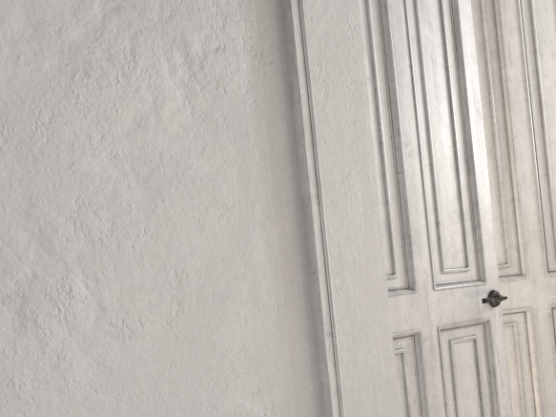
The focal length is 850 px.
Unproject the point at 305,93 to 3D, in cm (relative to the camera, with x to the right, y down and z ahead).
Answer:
(11, -43, 323)

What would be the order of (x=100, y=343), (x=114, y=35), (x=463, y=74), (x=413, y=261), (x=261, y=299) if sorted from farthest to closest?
(x=463, y=74) > (x=413, y=261) > (x=261, y=299) > (x=114, y=35) > (x=100, y=343)

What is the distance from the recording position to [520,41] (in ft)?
14.9

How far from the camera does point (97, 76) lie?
2.70m

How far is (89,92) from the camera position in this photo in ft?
8.76

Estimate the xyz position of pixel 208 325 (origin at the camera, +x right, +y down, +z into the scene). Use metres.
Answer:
(-0.23, 0.39, 2.82)

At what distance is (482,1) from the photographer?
453cm

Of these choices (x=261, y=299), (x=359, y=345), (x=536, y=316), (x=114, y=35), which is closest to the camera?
(x=114, y=35)

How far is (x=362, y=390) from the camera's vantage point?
3.22 meters

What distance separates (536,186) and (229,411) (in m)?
2.41

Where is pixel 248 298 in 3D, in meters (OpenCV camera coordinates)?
(-0.10, 0.31, 2.94)

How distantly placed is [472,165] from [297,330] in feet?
4.37

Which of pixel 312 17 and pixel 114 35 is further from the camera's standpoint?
pixel 312 17

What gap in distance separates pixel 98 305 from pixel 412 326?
1.42 m

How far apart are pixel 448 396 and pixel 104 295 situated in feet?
5.56

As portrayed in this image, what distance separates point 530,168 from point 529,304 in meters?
0.73

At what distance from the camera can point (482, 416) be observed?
12.2 ft

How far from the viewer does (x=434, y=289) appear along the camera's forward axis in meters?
3.58

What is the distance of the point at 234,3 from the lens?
3.08m

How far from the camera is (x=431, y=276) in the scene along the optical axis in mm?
3586

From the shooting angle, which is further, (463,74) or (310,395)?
(463,74)

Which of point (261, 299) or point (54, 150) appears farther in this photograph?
point (261, 299)

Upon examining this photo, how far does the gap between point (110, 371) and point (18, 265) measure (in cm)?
42
